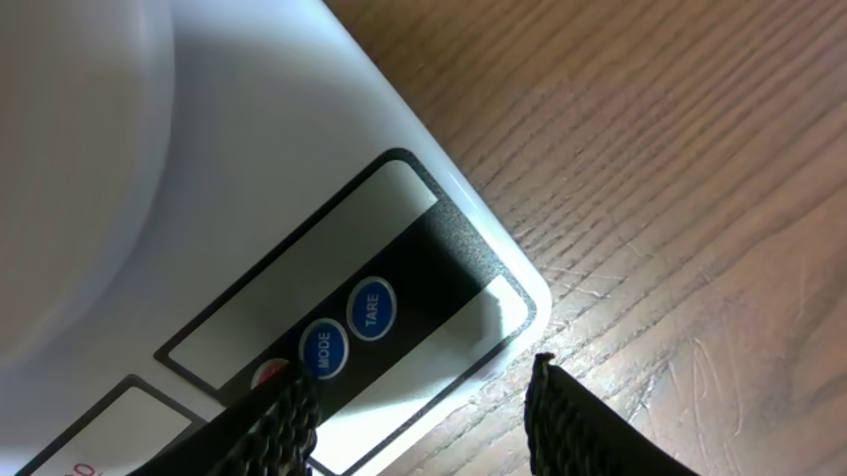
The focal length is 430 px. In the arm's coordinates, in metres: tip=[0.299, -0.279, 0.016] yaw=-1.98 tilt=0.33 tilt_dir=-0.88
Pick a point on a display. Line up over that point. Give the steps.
Display: at (298, 270)
Spot straight below the gripper: (417, 372)
Offset right in the picture ≈ -0.025 m
Offset up in the picture ≈ 0.027 m
Picture right, in the arm's axes = (cos(yaw), sin(yaw)) = (cos(-1.98), sin(-1.98)) = (-0.398, -0.917)
Picture up, in the arm's axes = (-sin(yaw), cos(yaw)) = (0.917, -0.398)
Move = offset right × picture right + offset up × picture up = -0.025 × (-0.398, -0.917) + 0.027 × (0.917, -0.398) = (0.035, 0.012) m
New position = tip + move = (0.299, -0.279) + (0.035, 0.012) = (0.334, -0.267) m
Distance to move = √(0.035² + 0.012²) = 0.037 m
Already lined up (within 0.02 m)? 0.037 ≥ 0.02, so no
